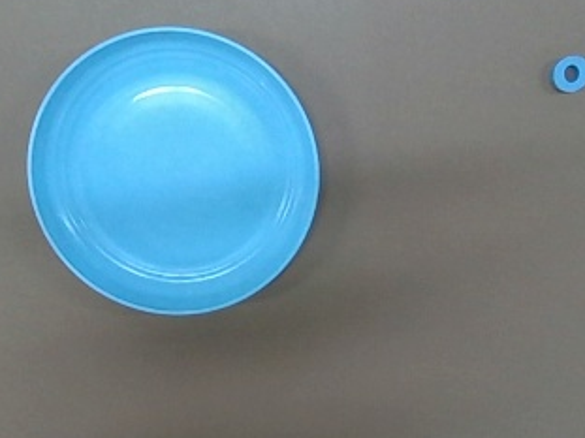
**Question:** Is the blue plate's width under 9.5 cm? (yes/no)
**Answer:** No.

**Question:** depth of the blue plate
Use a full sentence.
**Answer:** The blue plate is at a depth of 51.3 cm.

